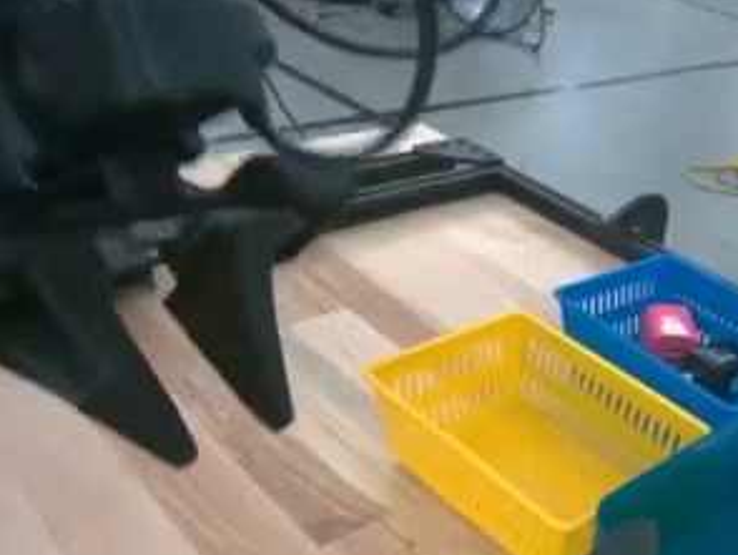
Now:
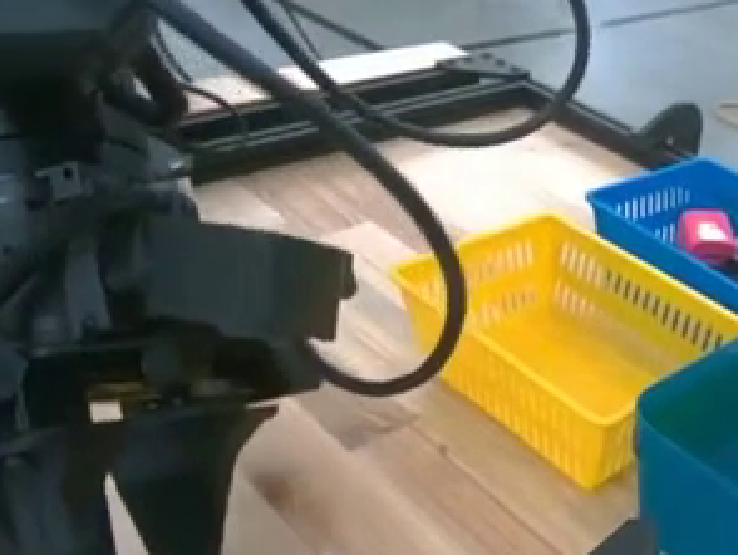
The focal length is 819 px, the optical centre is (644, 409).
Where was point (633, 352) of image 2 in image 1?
[596, 446]
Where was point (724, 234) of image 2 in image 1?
[685, 329]
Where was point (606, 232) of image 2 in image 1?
[572, 330]
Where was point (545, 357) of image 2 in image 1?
[512, 450]
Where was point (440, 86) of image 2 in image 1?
[416, 171]
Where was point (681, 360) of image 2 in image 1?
[641, 459]
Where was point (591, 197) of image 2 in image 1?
[558, 293]
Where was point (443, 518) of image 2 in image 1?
out of view
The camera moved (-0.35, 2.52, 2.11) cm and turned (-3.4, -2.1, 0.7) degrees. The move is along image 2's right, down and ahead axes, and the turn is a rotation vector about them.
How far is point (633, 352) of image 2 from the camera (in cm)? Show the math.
Match in image 1: (596, 446)
Lens distortion: small
Corrected for the turn = (596, 446) rotated by (3.4, 2.1, -0.7) degrees = (626, 398)
Parallax in y = 398 - 352 = 46 px
Pixels from centre = 398 - 409 = -11 px
Depth = (focal length * move down - pixels from centre * move ahead) / parallax = (819 * 2.52 - (-11) * 2.11) / 46 = (2063.88 - (-23.21)) / 46 = 2087.09 / 46 = 45.4 cm
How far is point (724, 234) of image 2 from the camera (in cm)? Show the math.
Match in image 1: (685, 329)
Lens distortion: small
Corrected for the turn = (685, 329) rotated by (3.4, 2.1, -0.7) degrees = (714, 279)
Parallax in y = 279 - 234 = 45 px
Pixels from centre = 279 - 409 = -130 px
Depth = (focal length * move down - pixels from centre * move ahead) / parallax = (819 * 2.52 - (-130) * 2.11) / 45 = (2063.88 - (-274.3)) / 45 = 2338.18 / 45 = 52.0 cm
